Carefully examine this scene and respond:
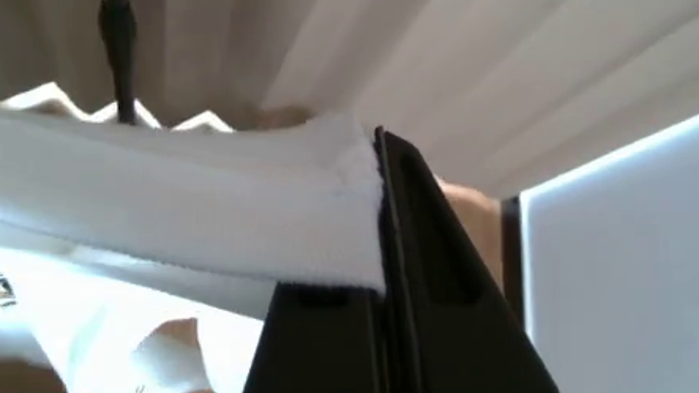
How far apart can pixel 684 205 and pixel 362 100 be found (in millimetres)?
693

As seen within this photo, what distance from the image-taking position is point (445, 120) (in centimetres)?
119.0

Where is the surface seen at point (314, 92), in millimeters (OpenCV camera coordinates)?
(-80, -239, 1164)

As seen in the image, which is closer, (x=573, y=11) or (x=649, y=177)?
(x=573, y=11)

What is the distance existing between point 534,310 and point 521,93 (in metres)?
0.66

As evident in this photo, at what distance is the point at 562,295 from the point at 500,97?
0.57 meters

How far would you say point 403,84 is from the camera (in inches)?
41.49

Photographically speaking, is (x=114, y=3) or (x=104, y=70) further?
(x=104, y=70)

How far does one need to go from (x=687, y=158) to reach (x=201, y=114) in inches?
44.20

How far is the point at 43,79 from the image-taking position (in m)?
1.17

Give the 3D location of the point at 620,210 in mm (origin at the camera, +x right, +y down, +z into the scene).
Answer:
(626, 32, 1208)

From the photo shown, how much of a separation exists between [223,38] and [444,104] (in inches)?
19.35

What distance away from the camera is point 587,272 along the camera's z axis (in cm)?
127.5

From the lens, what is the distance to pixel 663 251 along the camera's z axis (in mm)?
1091

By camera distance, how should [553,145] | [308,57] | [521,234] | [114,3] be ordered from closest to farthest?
1. [114,3]
2. [308,57]
3. [553,145]
4. [521,234]

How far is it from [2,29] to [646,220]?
138.8 cm

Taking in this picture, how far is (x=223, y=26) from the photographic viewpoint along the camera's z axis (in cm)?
97.7

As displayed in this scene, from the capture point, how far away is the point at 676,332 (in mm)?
1032

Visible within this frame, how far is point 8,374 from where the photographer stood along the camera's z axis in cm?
103.3

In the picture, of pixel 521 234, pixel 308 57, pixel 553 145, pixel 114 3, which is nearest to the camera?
pixel 114 3

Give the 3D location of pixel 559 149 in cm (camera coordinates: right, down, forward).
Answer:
(51.1, -11.6, 126.5)

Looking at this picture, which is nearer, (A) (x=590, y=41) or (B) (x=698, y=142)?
(A) (x=590, y=41)

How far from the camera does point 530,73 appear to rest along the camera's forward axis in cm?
98.3
